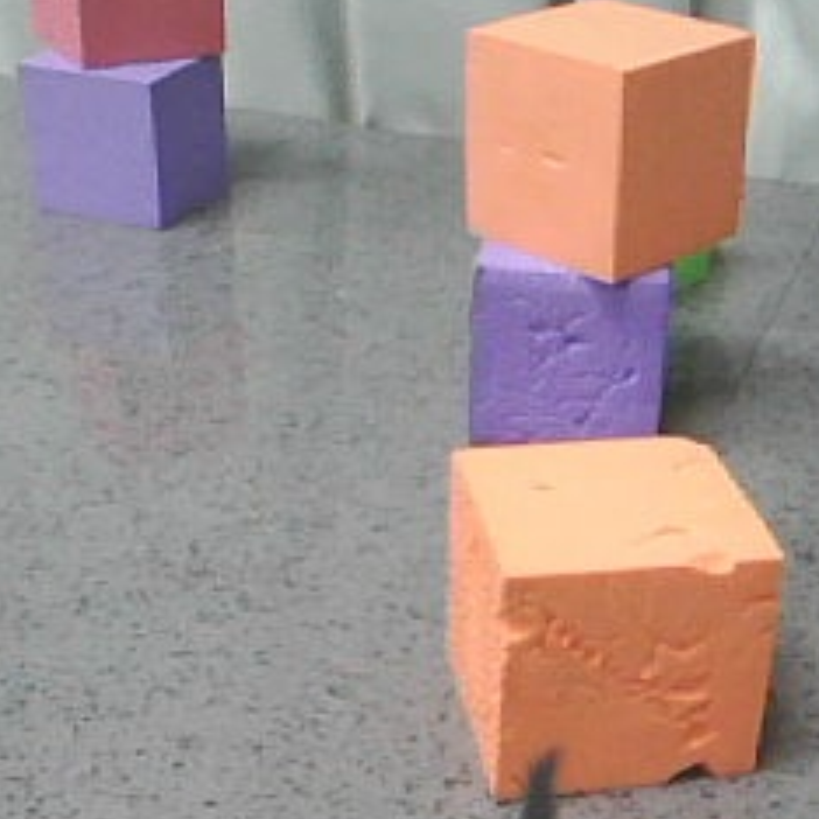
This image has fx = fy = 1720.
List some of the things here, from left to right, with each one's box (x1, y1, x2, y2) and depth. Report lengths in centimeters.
purple cube: [21, 52, 228, 228], 67.8 cm
orange cube: [452, 438, 784, 798], 36.6 cm
orange cube: [466, 0, 752, 280], 47.7 cm
purple cube: [469, 242, 672, 444], 51.7 cm

